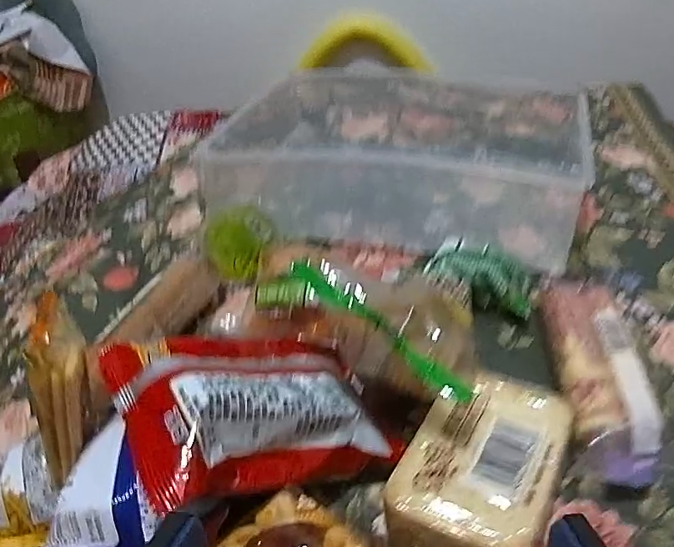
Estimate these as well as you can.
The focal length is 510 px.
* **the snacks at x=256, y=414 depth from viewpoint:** 17.4 cm
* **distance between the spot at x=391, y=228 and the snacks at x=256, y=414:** 18.7 cm
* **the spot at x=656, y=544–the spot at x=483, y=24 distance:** 146.7 cm
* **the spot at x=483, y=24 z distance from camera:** 132.8 cm
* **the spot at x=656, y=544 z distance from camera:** 15.6 cm
